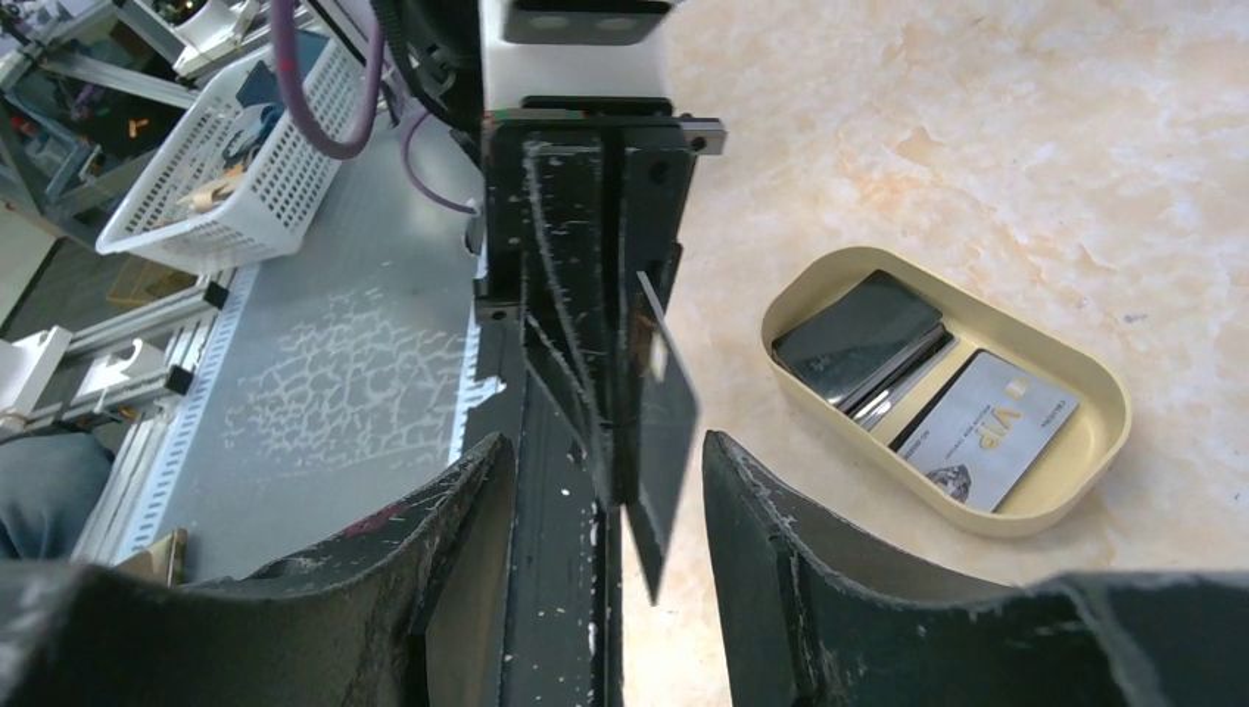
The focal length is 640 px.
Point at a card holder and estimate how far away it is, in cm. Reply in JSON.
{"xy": [1068, 467], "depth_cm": 32.2}
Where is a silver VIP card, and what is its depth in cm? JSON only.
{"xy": [977, 438], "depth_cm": 33.9}
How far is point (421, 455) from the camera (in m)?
0.508
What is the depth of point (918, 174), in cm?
45.3
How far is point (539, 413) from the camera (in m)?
0.485
